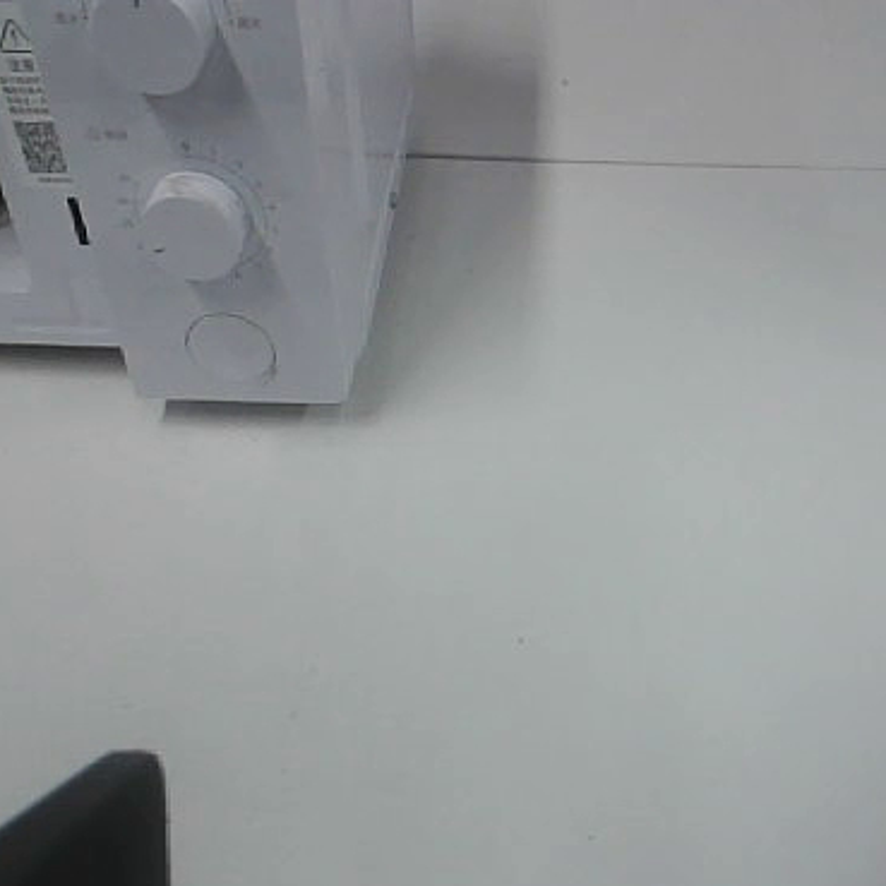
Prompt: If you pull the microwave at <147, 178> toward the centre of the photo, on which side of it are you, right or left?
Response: Right.

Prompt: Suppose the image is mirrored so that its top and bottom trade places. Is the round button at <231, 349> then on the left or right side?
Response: Left.

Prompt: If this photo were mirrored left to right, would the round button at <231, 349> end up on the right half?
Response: Yes.

